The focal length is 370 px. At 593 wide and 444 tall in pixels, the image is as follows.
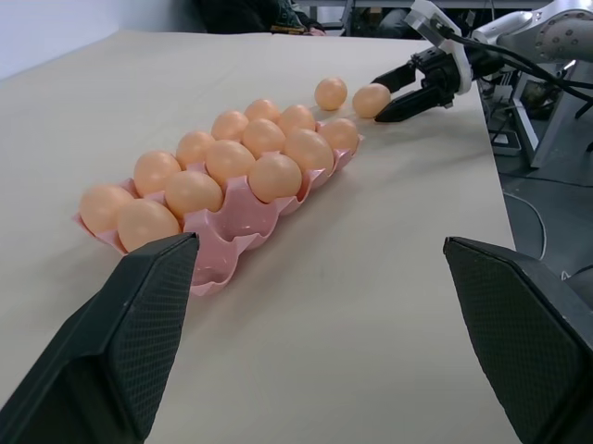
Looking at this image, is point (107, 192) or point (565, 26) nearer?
point (107, 192)

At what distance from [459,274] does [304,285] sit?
0.440 feet

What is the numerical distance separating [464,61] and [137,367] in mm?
399

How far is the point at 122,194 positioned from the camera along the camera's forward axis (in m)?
0.226

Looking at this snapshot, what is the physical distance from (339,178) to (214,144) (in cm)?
11.0

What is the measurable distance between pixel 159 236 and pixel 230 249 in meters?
0.041

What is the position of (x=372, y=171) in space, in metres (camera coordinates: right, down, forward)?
(0.066, -0.045, 0.318)

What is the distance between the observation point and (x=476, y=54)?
0.367m

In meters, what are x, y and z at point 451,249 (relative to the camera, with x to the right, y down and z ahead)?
(0.043, 0.007, 0.100)

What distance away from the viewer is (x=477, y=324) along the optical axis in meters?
0.085

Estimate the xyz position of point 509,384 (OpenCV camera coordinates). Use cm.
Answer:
(4.3, 3.2, 7.3)

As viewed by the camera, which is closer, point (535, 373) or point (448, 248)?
point (535, 373)

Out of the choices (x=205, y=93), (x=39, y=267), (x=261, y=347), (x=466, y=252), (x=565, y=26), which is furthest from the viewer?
(x=205, y=93)

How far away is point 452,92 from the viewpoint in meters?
0.375

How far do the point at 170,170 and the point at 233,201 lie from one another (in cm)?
5.0

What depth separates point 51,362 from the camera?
0.183ft

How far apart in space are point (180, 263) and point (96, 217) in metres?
0.159

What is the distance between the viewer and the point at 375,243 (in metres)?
0.248

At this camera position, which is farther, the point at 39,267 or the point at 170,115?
the point at 170,115

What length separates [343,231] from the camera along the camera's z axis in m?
0.259

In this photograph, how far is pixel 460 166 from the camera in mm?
320

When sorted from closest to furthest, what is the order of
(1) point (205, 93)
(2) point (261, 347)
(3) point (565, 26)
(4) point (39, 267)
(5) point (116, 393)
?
(5) point (116, 393)
(2) point (261, 347)
(4) point (39, 267)
(3) point (565, 26)
(1) point (205, 93)

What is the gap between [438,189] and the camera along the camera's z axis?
0.966ft
